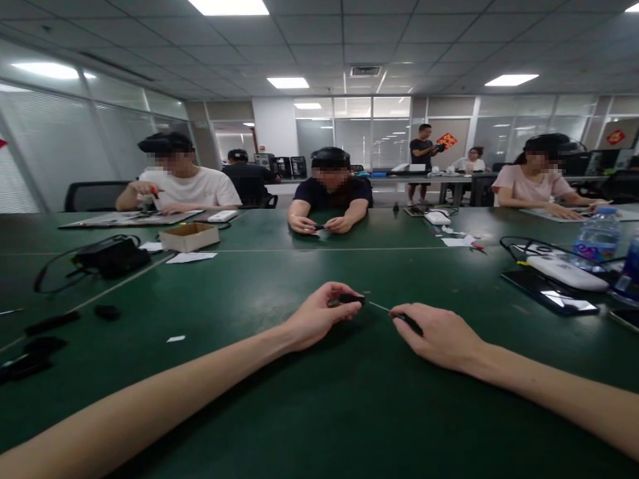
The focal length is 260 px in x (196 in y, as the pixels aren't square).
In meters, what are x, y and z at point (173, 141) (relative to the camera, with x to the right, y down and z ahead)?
(-0.744, -0.675, 1.366)

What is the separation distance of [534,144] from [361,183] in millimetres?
991

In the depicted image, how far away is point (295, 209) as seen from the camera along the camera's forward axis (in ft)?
3.62

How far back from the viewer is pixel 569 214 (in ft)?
3.19

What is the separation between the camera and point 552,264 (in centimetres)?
52.5

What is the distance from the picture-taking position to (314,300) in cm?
40.6

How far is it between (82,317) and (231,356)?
364 millimetres

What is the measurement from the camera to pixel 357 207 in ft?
3.53

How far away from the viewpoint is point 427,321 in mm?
337

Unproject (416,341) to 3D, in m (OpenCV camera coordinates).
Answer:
(0.128, 0.175, 0.340)

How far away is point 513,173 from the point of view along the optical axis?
1.28m

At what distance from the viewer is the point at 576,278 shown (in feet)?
1.55

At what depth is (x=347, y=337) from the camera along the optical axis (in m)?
0.40

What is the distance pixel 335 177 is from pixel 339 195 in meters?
0.12

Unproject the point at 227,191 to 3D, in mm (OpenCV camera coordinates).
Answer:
(-536, -384, 1566)
